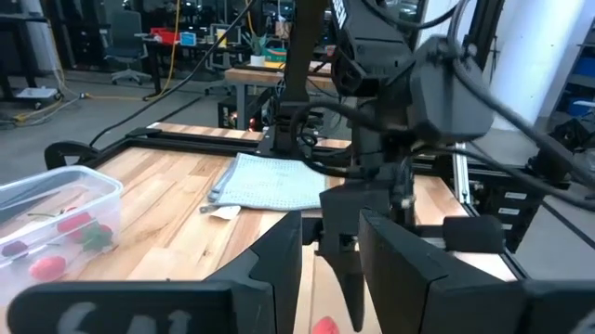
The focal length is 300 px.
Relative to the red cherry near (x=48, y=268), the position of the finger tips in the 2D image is higher.
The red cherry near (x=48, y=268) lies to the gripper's left.
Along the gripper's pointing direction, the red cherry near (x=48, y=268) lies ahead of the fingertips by 17.9 centimeters.
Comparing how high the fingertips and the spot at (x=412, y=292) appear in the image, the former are higher.
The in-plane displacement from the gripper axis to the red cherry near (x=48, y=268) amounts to 29.3 centimeters to the left and 16.2 centimeters down.
